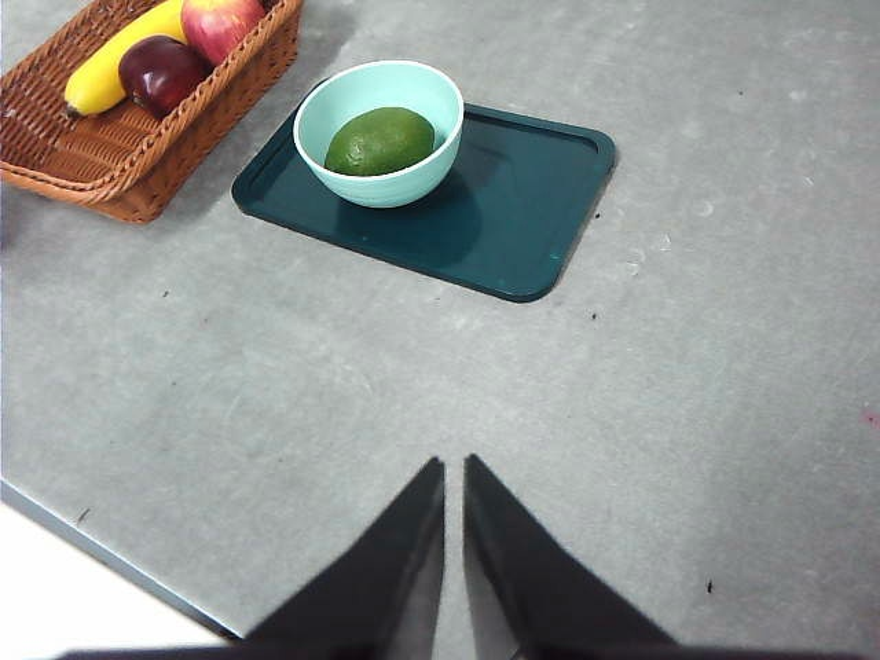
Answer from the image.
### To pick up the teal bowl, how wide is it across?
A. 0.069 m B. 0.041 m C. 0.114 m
C

